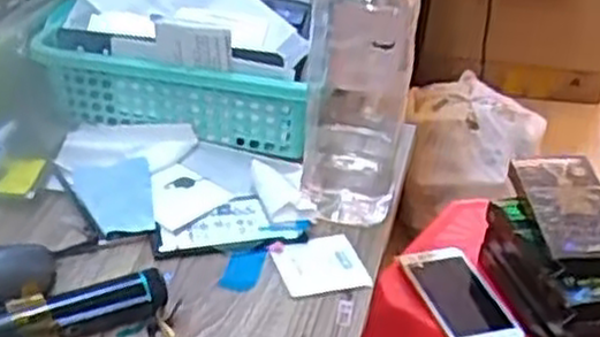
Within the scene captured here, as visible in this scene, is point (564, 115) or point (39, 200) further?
point (564, 115)

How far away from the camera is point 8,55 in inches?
23.44

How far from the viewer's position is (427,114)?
1702 millimetres

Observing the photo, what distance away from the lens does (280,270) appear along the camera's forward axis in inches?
20.48

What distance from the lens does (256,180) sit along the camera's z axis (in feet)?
1.834

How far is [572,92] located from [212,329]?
179.0cm

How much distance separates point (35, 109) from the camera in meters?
0.628

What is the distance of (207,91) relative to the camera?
1.934ft

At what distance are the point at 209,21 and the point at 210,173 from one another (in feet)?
0.384

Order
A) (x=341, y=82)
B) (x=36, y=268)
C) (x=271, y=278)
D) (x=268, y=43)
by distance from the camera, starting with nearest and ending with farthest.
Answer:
(x=36, y=268) → (x=271, y=278) → (x=341, y=82) → (x=268, y=43)

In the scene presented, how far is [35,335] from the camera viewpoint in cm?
44.5

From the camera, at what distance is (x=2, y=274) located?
0.450 m

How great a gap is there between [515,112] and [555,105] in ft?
1.382

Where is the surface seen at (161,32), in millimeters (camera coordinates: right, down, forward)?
(-92, -91, 574)

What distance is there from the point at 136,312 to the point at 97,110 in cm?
21.0

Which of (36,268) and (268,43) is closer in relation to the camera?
(36,268)

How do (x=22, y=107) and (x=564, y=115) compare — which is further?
(x=564, y=115)

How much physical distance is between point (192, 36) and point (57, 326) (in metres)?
0.218

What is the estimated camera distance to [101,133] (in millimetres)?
607

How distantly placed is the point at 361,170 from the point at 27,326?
23.4 cm

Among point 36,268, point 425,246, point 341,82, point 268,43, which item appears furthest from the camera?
point 425,246

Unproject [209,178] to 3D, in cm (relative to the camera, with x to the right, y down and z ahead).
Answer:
(-6.1, 0.7, 57.9)

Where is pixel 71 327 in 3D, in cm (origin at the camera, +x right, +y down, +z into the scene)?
(-12.4, 8.7, 45.5)
